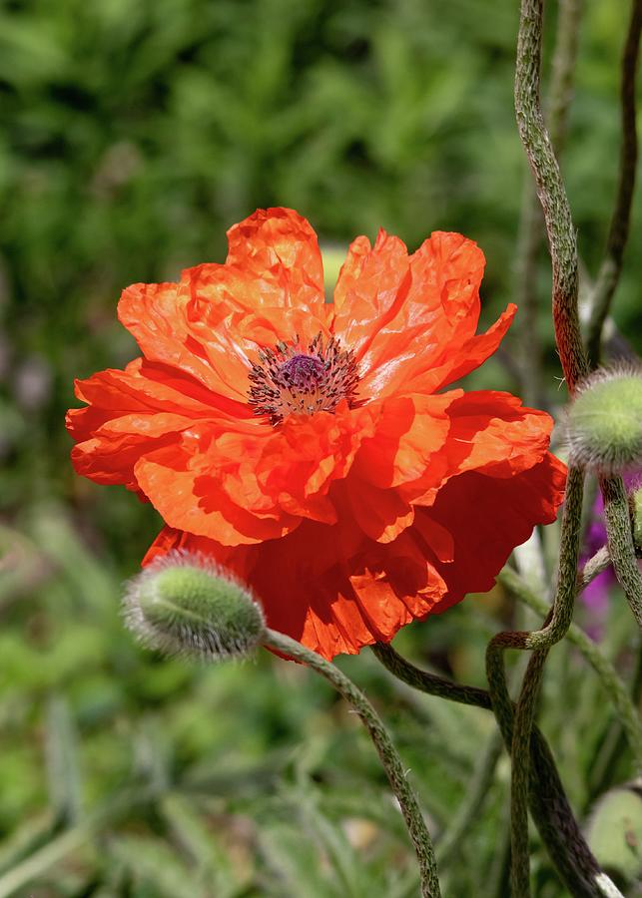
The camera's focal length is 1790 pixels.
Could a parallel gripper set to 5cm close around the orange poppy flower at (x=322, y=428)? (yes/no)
no
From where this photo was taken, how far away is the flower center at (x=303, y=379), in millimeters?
425mm
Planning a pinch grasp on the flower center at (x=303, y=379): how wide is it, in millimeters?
26mm
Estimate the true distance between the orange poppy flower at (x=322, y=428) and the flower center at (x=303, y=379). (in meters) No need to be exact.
0.04m
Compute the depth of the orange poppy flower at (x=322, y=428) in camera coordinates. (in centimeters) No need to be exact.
39cm
